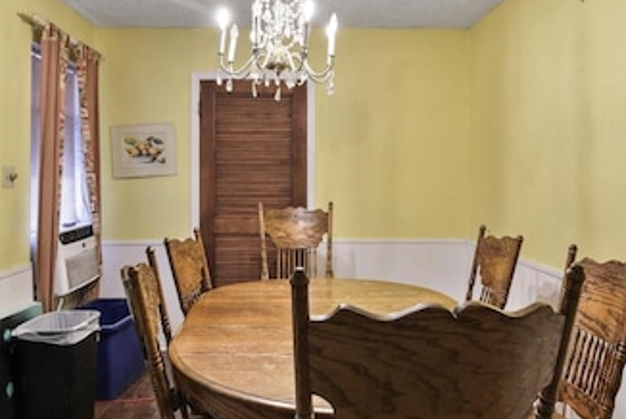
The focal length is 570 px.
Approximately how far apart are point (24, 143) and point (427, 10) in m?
2.63

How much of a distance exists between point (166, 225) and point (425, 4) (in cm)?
242

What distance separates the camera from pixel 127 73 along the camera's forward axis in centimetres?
419

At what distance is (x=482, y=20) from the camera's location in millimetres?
3961

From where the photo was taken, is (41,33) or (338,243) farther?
(338,243)

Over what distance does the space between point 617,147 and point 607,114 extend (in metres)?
0.16

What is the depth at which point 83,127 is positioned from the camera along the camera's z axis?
3.77 meters

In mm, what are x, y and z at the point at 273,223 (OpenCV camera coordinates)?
(-237, 79, 3433)

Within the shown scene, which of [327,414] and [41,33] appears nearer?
[327,414]

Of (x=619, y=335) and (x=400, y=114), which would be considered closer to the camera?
(x=619, y=335)

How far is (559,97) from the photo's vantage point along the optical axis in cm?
288

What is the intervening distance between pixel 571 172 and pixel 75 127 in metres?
3.10

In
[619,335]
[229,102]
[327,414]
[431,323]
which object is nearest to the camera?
[431,323]

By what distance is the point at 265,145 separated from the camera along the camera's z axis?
168 inches

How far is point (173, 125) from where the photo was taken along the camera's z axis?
4212mm

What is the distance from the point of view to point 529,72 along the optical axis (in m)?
3.26

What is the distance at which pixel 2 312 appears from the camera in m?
2.87

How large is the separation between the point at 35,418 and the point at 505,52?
132 inches

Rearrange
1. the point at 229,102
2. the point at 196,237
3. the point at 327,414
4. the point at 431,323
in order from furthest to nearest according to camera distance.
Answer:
1. the point at 229,102
2. the point at 196,237
3. the point at 327,414
4. the point at 431,323

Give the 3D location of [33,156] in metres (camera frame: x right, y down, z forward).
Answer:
(-1.64, -0.32, 3.32)

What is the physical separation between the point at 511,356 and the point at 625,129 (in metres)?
1.76

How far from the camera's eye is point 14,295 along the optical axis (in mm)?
3009

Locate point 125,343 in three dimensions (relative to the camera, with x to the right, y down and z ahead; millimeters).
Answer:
(-1148, 810, 3532)
